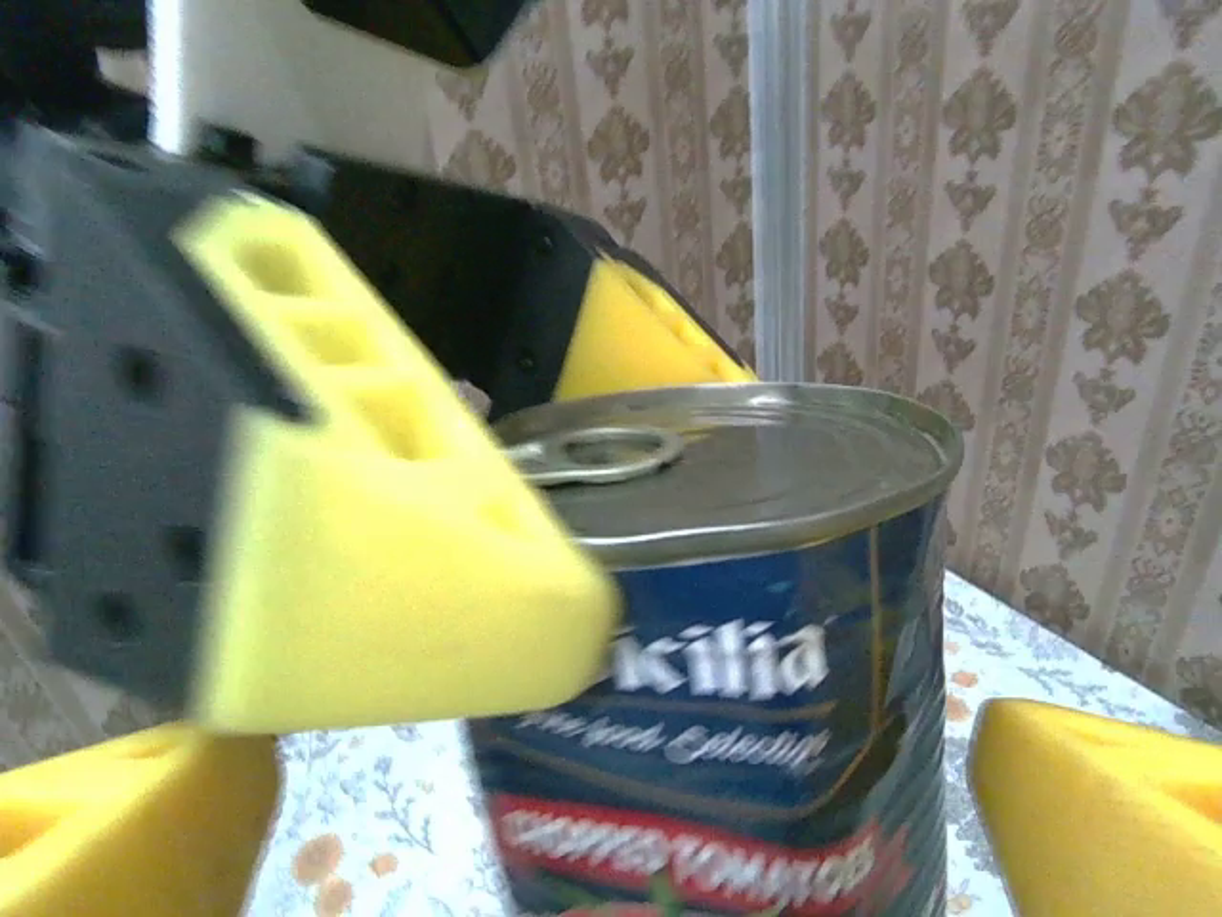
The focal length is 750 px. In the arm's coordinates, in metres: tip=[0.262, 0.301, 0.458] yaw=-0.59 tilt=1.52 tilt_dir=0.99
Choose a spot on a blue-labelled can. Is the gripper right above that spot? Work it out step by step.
Blue-labelled can: pixel (745, 765)
Where the gripper would land: (626, 742)
Offset right in the image ≈ 0.014 m
Offset up in the image ≈ -0.009 m
Image right, in the arm's axes = (cos(yaw), sin(yaw)) = (cos(-0.59), sin(-0.59)) = (0.831, -0.556)
Image up, in the arm's axes = (-sin(yaw), cos(yaw)) = (0.556, 0.831)
Move = offset right * image right + offset up * image up = 0.014 * (0.831, -0.556) + (-0.009) * (0.556, 0.831) = (0.007, -0.015) m
Target = tip + move = (0.262, 0.301) + (0.007, -0.015) = (0.269, 0.286) m
Length of the move = sqrt(0.007^2 + (-0.015)^2) = 0.017 m
Lined up (within 0.02 m)? 0.017 < 0.02, so yes
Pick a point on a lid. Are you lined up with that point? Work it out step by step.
Lid: pixel (757, 467)
Where the gripper would land: (626, 742)
Offset right in the image ≈ 0.021 m
Offset up in the image ≈ 0.018 m
Image right, in the arm's axes = (cos(yaw), sin(yaw)) = (cos(-0.59), sin(-0.59)) = (0.831, -0.556)
Image up, in the arm's axes = (-sin(yaw), cos(yaw)) = (0.556, 0.831)
Move = offset right * image right + offset up * image up = 0.021 * (0.831, -0.556) + 0.018 * (0.556, 0.831) = (0.027, 0.003) m
Target = tip + move = (0.262, 0.301) + (0.027, 0.003) = (0.289, 0.304) m
Length of the move = sqrt(0.027^2 + 0.003^2) = 0.027 m
Lined up (within 0.02 m)? 0.027 >= 0.02, so no
